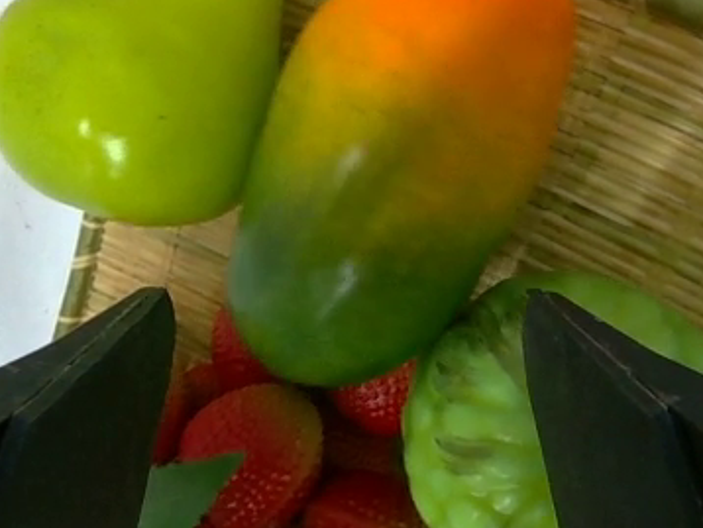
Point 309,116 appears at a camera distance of sixteen centimetres.
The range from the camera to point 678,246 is nineteen centimetres.
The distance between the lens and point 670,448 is eight centimetres.
